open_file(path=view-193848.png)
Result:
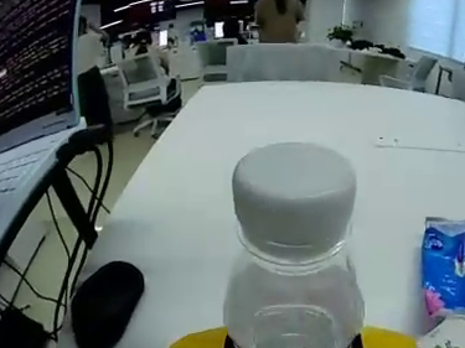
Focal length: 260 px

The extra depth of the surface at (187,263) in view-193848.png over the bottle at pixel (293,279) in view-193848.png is 19.4 cm.
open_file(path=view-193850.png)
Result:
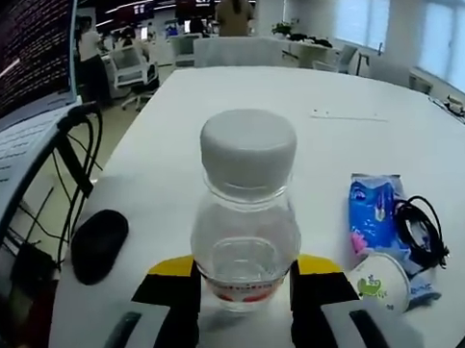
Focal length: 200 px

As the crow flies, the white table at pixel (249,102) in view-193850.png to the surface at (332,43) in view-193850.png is 438.1 cm.
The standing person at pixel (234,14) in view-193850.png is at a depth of 199.2 cm.
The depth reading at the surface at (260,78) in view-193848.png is 105.5 cm.
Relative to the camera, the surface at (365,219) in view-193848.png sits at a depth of 28.1 cm.
